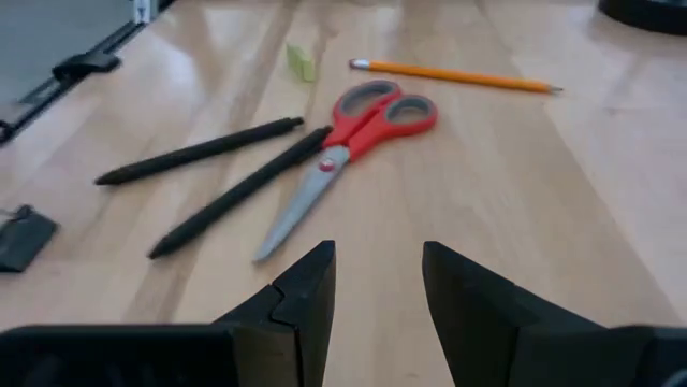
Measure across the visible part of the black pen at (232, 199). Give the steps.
Actual size ≈ 13.9 cm
Opposite edges: (150, 256), (331, 131)
Size in pixels = √((331 − 150)² + (256 − 131)²) = 220 px
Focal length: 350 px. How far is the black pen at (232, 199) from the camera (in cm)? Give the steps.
Depth = focal length × actual size ÷ size in pixels = 350 × 13.9 ÷ 220 = 22.1 cm
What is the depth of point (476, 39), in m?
0.373
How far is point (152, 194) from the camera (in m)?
0.222
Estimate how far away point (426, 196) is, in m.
0.215
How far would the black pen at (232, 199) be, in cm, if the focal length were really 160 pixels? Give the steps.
Depth = focal length × actual size ÷ size in pixels = 160 × 13.9 ÷ 220 = 10.1 cm
